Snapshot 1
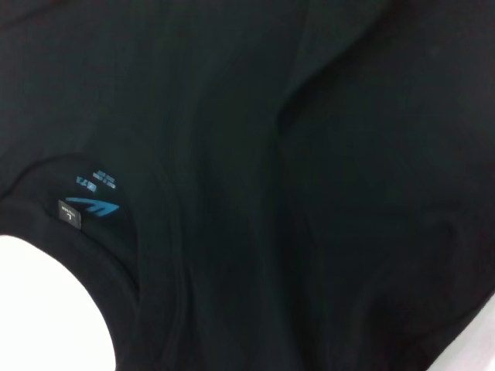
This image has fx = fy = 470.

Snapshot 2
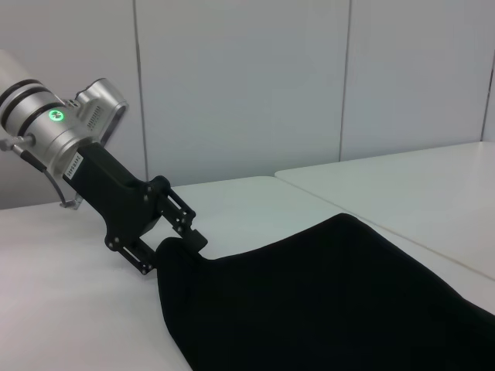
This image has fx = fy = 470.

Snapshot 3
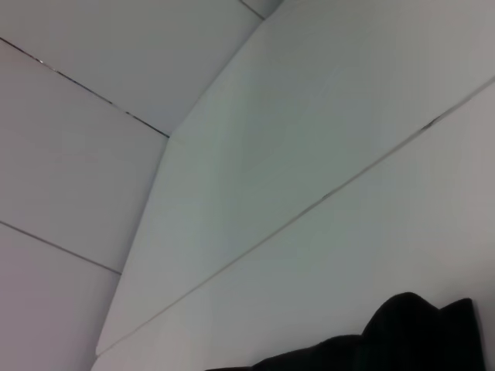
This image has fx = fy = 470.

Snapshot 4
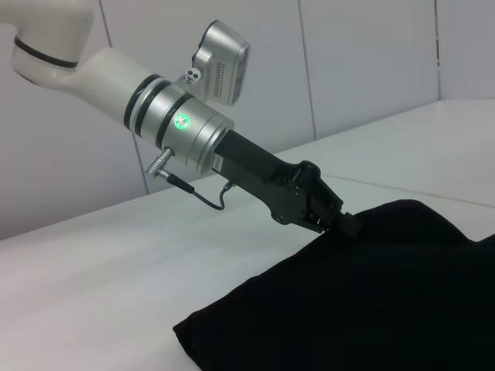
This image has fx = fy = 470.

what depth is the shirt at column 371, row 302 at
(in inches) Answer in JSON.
{"value_in": 14}
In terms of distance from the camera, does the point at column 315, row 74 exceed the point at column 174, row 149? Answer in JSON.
{"value": true}
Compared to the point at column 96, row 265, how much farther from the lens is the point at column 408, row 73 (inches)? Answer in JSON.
{"value_in": 24}
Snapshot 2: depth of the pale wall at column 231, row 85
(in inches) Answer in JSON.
{"value_in": 34}
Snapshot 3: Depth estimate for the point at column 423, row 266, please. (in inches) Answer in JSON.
{"value_in": 12}
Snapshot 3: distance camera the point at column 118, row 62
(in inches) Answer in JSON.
{"value_in": 42}
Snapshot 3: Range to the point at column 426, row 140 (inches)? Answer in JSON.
{"value_in": 14}
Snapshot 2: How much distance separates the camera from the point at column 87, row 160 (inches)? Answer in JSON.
{"value_in": 18}
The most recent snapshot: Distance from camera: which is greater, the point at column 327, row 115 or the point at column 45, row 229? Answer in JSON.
{"value": "point at column 327, row 115"}
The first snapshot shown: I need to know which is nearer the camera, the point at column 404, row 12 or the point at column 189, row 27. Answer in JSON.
{"value": "point at column 404, row 12"}
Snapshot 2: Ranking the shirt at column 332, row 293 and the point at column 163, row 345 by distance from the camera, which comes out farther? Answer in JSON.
{"value": "shirt at column 332, row 293"}
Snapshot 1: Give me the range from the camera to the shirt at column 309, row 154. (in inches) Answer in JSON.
{"value_in": 9}
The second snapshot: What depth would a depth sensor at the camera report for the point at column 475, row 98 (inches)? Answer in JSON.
{"value_in": 43}
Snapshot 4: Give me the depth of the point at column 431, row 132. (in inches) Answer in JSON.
{"value_in": 37}
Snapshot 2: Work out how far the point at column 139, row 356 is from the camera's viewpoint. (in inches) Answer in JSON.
{"value_in": 14}
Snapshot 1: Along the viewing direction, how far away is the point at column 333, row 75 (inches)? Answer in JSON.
{"value_in": 9}
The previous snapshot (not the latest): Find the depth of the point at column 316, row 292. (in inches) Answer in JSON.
{"value_in": 15}
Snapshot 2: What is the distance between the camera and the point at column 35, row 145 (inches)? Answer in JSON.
{"value_in": 18}
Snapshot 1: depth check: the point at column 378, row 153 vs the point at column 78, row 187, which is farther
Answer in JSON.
{"value": "point at column 78, row 187"}
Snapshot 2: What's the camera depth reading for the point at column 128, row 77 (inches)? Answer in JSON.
{"value_in": 31}
